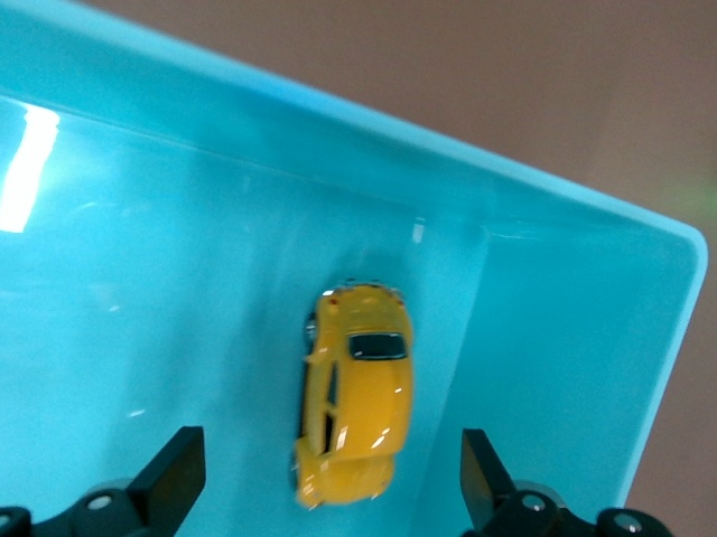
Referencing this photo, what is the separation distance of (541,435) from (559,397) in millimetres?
19

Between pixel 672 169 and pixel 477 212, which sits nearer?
pixel 477 212

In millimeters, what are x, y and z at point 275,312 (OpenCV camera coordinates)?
(-39, 18, 196)

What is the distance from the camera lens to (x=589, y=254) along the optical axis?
6.81 inches

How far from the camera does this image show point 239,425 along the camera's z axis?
202 millimetres

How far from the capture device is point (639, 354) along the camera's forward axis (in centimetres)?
14.8

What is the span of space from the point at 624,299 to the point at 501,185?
0.075 meters

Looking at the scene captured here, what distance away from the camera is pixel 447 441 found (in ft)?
0.771

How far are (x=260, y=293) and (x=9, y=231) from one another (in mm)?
92

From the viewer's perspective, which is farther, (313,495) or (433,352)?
(433,352)

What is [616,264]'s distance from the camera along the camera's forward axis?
0.530 feet

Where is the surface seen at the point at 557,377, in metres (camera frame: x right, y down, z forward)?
(0.080, 0.043, 0.178)

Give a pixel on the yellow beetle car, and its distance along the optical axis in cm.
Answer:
[353, 408], 17.4 cm

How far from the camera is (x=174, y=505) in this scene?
0.126 m

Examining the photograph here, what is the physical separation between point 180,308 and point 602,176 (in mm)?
245

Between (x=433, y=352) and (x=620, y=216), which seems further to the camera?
(x=433, y=352)

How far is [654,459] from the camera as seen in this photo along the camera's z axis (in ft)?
1.088

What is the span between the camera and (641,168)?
27.1cm
